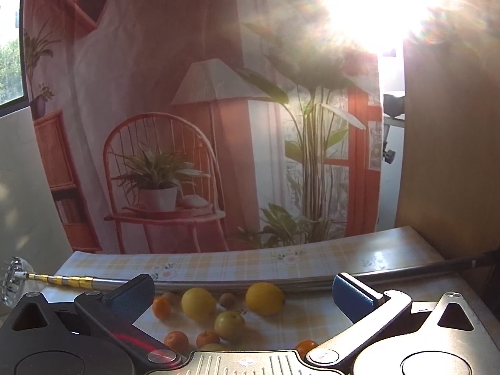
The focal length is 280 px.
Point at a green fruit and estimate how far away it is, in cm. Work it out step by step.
Position in the image: (230, 325)
Edges: (214, 326), (245, 326)
Apparent span = 245 - 214 = 31 px
Actual span ≈ 4.6 cm
Depth = focal length * actual span / apparent span = 280 * 4.6 / 31 = 41.5 cm
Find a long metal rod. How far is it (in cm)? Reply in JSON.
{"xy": [322, 283], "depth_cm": 46.8}
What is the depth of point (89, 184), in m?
0.919
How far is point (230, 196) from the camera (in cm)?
88.3
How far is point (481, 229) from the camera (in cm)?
45.3
